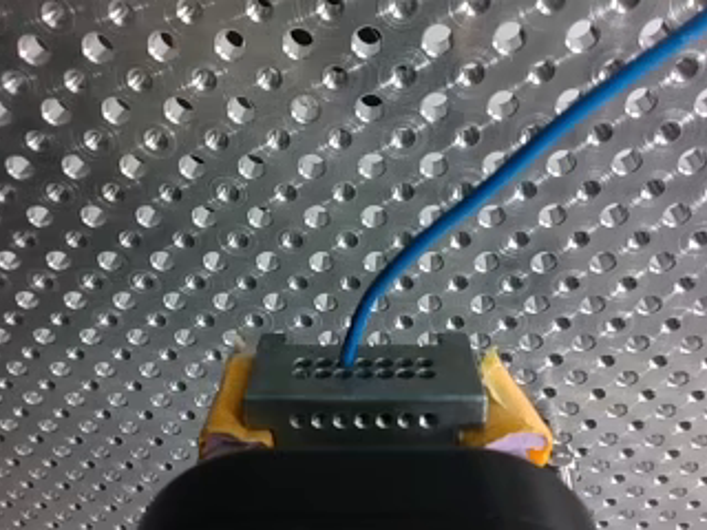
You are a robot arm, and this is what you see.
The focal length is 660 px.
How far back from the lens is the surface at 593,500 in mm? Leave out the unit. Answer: 327
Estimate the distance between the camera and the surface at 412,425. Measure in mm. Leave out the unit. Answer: 111
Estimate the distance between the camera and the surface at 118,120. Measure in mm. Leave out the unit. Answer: 215
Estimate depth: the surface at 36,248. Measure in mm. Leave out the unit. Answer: 251
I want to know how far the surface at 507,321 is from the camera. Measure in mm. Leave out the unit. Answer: 261
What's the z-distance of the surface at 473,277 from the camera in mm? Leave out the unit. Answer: 246
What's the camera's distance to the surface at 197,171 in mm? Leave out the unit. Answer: 225
